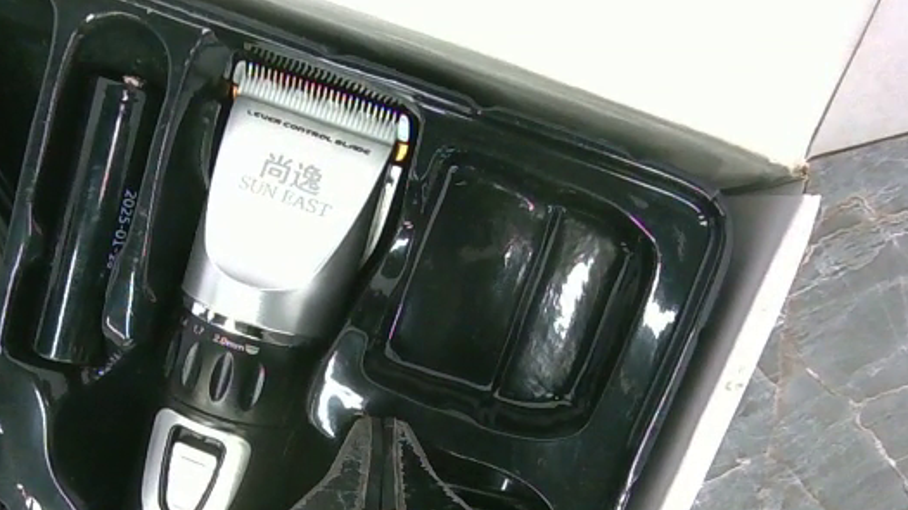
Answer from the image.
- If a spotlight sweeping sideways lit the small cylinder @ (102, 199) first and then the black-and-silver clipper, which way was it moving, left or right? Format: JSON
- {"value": "right"}
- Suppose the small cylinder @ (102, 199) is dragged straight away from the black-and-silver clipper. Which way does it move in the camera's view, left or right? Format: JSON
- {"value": "left"}
